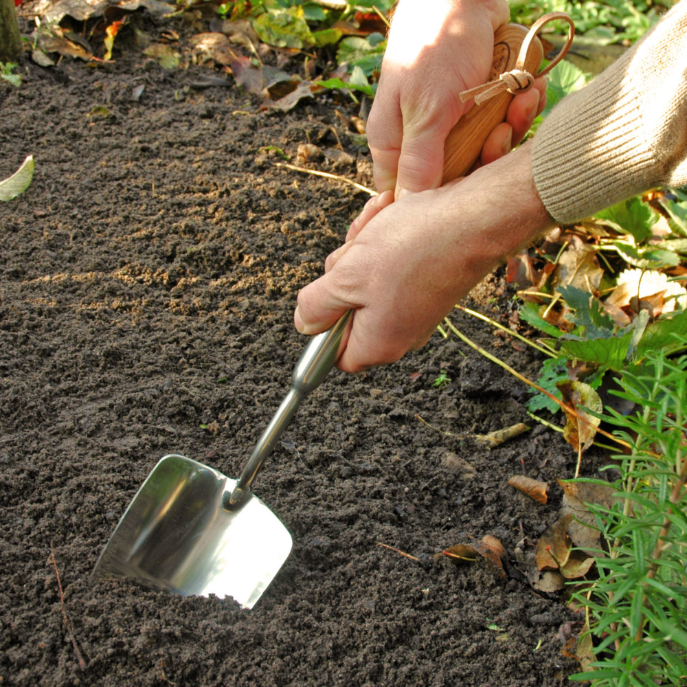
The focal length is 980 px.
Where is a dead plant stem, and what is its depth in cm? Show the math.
Location: (532, 383)
Edges: (444, 320), (629, 448)
Apparent span = sqrt((629 - 444)^2 + (448 - 320)^2) = 225 px
True span: about 14.7 cm
Depth = focal length * true span / apparent span = 980 * 14.7 / 225 = 64.0 cm
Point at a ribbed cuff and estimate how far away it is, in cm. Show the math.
Location: (593, 148)
Edges: (561, 222), (633, 51)
Apparent span = sqrt((633 - 561)^2 + (222 - 51)^2) = 186 px
True span: about 8.9 cm
Depth = focal length * true span / apparent span = 980 * 8.9 / 186 = 46.9 cm
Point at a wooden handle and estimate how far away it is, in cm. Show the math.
Location: (492, 108)
Edges: (443, 183), (525, 29)
Apparent span = sqrt((525 - 443)^2 + (183 - 29)^2) = 174 px
True span: about 9.4 cm
Depth = focal length * true span / apparent span = 980 * 9.4 / 174 = 52.9 cm
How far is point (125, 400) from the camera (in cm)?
57.1
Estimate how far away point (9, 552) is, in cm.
48.3
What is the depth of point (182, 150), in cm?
77.6
